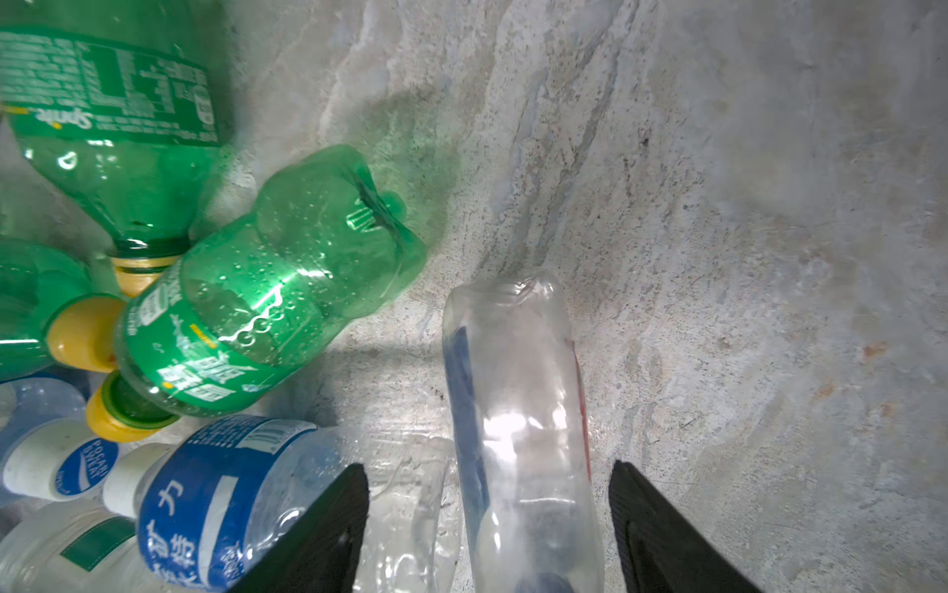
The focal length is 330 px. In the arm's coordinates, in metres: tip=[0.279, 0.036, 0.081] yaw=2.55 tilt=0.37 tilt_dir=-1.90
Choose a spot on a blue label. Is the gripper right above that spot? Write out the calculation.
Blue label: pixel (205, 487)
Where the gripper would land: (498, 380)
Error right in the image ≈ -0.110 m
Error up in the image ≈ -0.023 m
Image right, in the arm's axes = (cos(yaw), sin(yaw)) = (cos(2.55), sin(2.55)) = (-0.830, 0.558)
Image up, in the arm's axes = (-sin(yaw), cos(yaw)) = (-0.558, -0.830)
Move = error right * image right + error up * image up = -0.110 * (-0.830, 0.558) + (-0.023) * (-0.558, -0.830) = (0.104, -0.042) m
Target = tip + move = (0.279, 0.036) + (0.104, -0.042) = (0.383, -0.006) m
Length of the move = sqrt(0.104^2 + (-0.042)^2) = 0.112 m
Lined up (within 0.02 m)? 0.112 >= 0.02, so no
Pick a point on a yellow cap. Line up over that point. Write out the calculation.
Yellow cap: pixel (136, 270)
Where the gripper would land: (498, 380)
Error right in the image ≈ -0.160 m
Error up in the image ≈ 0.054 m
Image right, in the arm's axes = (cos(yaw), sin(yaw)) = (cos(2.55), sin(2.55)) = (-0.830, 0.558)
Image up, in the arm's axes = (-sin(yaw), cos(yaw)) = (-0.558, -0.830)
Move = error right * image right + error up * image up = -0.160 * (-0.830, 0.558) + 0.054 * (-0.558, -0.830) = (0.103, -0.134) m
Target = tip + move = (0.279, 0.036) + (0.103, -0.134) = (0.382, -0.098) m
Length of the move = sqrt(0.103^2 + (-0.134)^2) = 0.169 m
Lined up to begin with (within 0.02 m)? 0.169 >= 0.02, so no
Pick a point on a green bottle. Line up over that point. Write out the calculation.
Green bottle: pixel (304, 266)
Where the gripper would land: (498, 380)
Error right in the image ≈ -0.063 m
Error up in the image ≈ 0.056 m
Image right, in the arm's axes = (cos(yaw), sin(yaw)) = (cos(2.55), sin(2.55)) = (-0.830, 0.558)
Image up, in the arm's axes = (-sin(yaw), cos(yaw)) = (-0.558, -0.830)
Move = error right * image right + error up * image up = -0.063 * (-0.830, 0.558) + 0.056 * (-0.558, -0.830) = (0.021, -0.082) m
Target = tip + move = (0.279, 0.036) + (0.021, -0.082) = (0.300, -0.046) m
Length of the move = sqrt(0.021^2 + (-0.082)^2) = 0.085 m
Lined up to begin with (within 0.02 m)? 0.085 >= 0.02, so no
